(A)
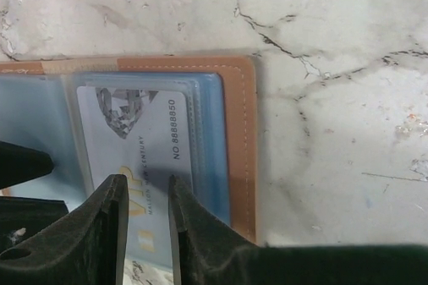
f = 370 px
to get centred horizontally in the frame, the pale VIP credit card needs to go right.
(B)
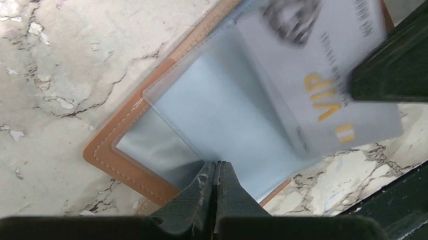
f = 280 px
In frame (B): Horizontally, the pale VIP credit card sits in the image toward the right.
